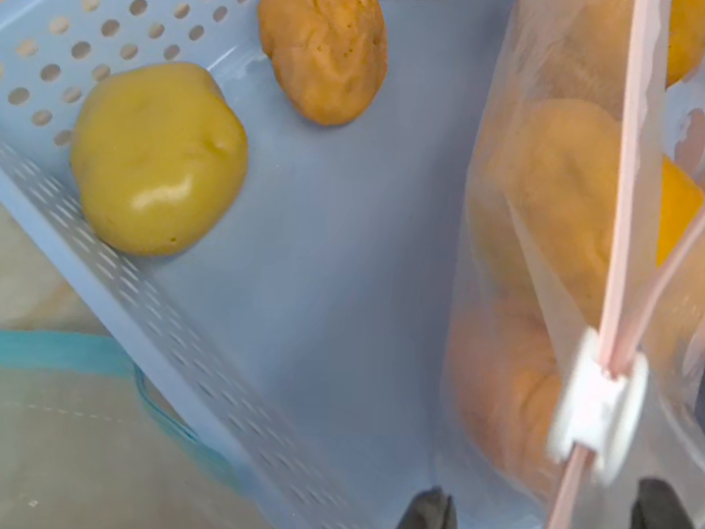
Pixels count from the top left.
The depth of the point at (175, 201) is 30.3 cm.
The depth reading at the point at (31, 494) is 32.0 cm.
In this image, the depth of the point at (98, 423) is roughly 32.3 cm.
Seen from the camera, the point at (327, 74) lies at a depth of 30.4 cm.
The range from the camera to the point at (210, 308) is 32.4 cm.
